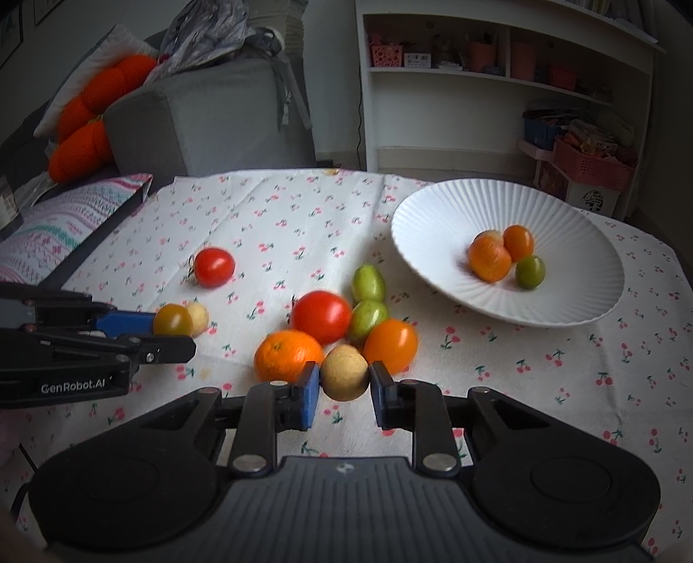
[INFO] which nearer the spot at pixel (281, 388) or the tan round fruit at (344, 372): The spot at pixel (281, 388).
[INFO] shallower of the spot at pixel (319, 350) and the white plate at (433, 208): The spot at pixel (319, 350).
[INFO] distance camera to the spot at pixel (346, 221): 0.337 meters.
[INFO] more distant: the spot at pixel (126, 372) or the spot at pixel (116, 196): The spot at pixel (116, 196).
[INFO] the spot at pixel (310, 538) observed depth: 0.037 meters.
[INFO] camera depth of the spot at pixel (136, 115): 0.410 meters.
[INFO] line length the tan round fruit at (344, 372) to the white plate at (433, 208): 0.212 meters.
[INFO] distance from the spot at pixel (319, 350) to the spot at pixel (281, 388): 0.086 meters.
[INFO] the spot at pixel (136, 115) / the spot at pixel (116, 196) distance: 0.150 meters.
